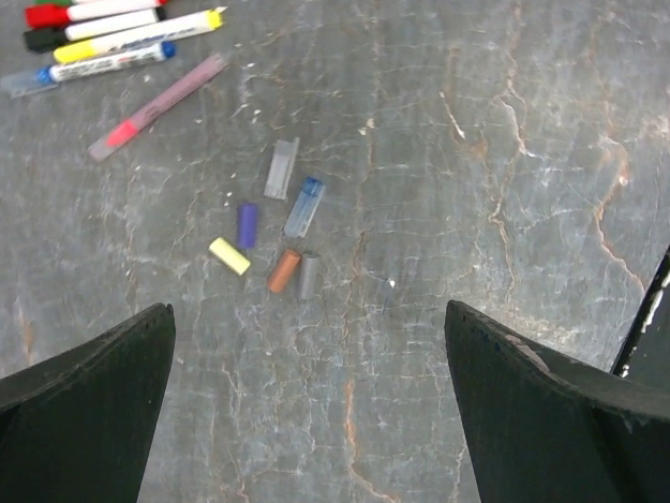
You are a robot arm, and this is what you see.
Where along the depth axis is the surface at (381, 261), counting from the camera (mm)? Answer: 328 mm or so.
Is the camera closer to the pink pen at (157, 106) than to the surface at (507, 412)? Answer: no
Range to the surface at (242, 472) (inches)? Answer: I'd estimate 14.4 in.
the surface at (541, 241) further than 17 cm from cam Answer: yes
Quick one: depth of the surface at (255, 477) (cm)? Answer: It's roughly 36.6 cm from the lens.
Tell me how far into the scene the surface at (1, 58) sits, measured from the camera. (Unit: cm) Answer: It's 33.1 cm away.
